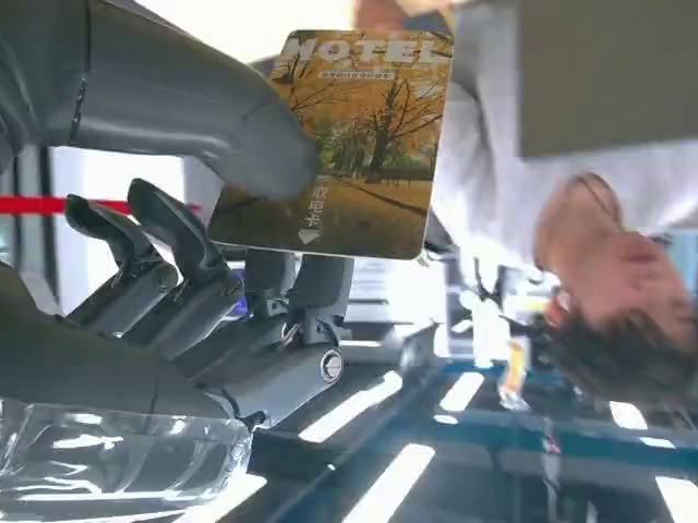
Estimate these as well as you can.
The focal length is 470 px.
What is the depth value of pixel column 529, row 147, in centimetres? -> around 31.9 cm
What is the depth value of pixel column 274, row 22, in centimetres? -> around 56.6 cm
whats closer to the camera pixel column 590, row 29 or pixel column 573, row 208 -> pixel column 590, row 29
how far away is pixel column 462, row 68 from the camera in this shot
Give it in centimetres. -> around 78.0 cm
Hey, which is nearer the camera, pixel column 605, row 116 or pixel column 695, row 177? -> pixel column 605, row 116
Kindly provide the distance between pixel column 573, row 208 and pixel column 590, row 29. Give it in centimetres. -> around 49.5 cm
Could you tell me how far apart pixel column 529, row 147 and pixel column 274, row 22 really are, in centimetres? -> around 38.9 cm
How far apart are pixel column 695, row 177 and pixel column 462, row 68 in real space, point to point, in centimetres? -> around 42.5 cm
